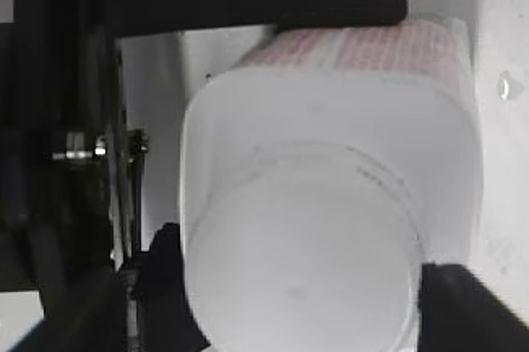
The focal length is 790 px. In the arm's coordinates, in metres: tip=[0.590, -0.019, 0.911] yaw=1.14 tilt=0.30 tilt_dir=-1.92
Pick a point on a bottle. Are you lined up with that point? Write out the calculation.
Bottle: pixel (333, 159)
Where the gripper would land: (285, 298)
Gap right in the picture ≈ 0.005 m
Gap up in the picture ≈ 0.020 m
Picture right, in the arm's axes = (cos(yaw), sin(yaw)) = (cos(1.14), sin(1.14)) = (0.418, 0.909)
Picture up, in the arm's axes = (-sin(yaw), cos(yaw)) = (-0.909, 0.418)
Move = gap right × picture right + gap up × picture up = 0.005 × (0.418, 0.909) + 0.020 × (-0.909, 0.418) = (-0.016, 0.013) m
Target = tip + move = (0.590, -0.019) + (-0.016, 0.013) = (0.574, -0.006) m
Length of the move = √((-0.016)² + 0.013²) = 0.021 m
Lined up (within 0.02 m)? 0.021 ≥ 0.02, so no
